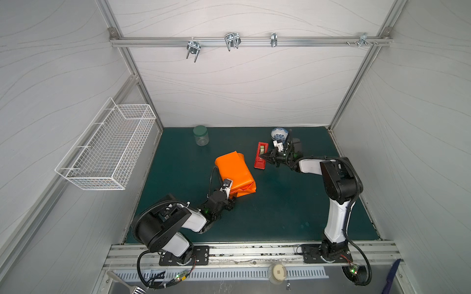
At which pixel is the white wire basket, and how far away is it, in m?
(110, 154), 0.705 m
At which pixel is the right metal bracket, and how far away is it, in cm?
(363, 39), 78.6 cm
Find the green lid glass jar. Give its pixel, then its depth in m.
(200, 132), 1.077 m
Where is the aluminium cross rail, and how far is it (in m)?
(114, 41), 0.787 m
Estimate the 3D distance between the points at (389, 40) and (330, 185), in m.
0.75
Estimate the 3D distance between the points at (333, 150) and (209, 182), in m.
0.85
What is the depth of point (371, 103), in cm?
91.5
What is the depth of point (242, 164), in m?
0.97
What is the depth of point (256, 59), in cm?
91.5
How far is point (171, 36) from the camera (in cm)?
82.9
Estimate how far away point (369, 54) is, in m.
0.89
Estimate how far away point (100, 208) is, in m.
0.72
